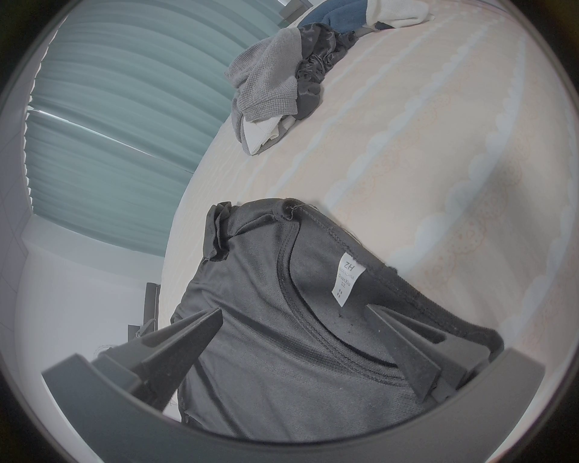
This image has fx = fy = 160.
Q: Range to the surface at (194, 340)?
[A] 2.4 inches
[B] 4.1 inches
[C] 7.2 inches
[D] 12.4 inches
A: [A] 2.4 inches
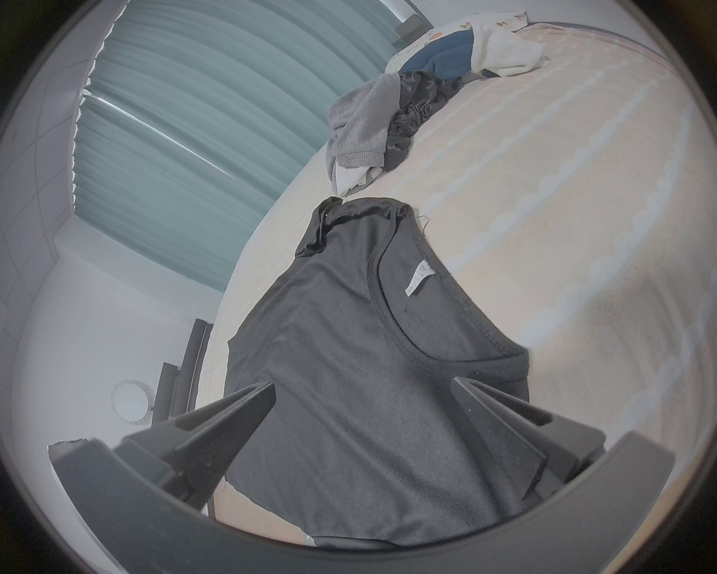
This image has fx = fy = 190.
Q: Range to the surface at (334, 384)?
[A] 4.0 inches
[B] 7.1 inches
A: [B] 7.1 inches
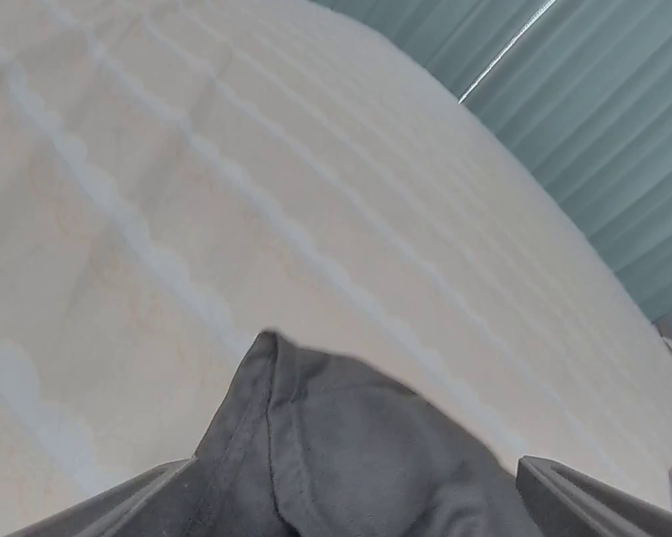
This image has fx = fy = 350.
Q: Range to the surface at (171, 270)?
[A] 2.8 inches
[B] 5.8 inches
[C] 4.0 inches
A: [B] 5.8 inches
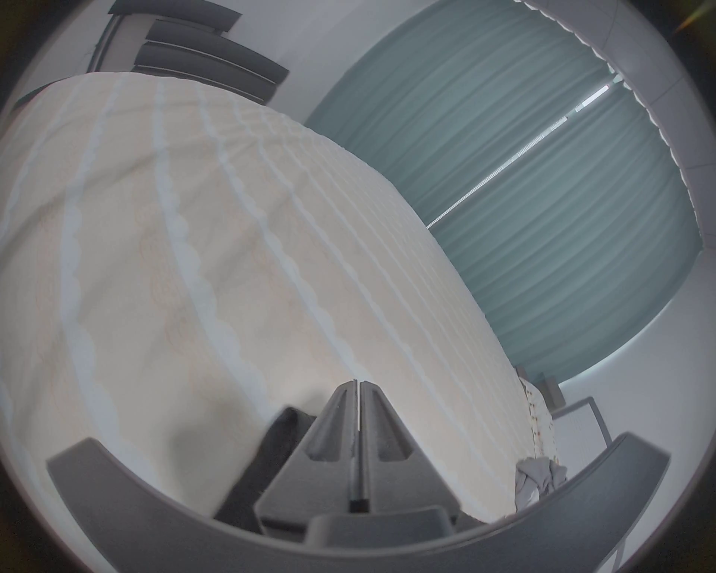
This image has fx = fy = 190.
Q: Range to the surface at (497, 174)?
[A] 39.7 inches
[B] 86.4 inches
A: [A] 39.7 inches
